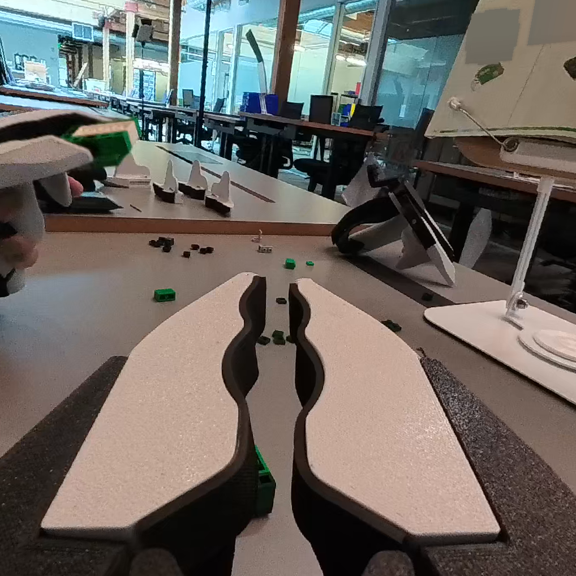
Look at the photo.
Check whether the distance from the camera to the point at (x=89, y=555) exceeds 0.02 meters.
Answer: yes
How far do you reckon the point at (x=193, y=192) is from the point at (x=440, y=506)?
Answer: 0.739 meters
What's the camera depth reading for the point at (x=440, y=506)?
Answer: 0.065 meters
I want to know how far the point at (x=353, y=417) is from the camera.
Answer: 0.080 meters
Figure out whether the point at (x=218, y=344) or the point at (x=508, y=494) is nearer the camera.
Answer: the point at (x=508, y=494)
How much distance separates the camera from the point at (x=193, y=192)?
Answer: 0.758 meters
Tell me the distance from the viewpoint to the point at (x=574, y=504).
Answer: 0.066 meters
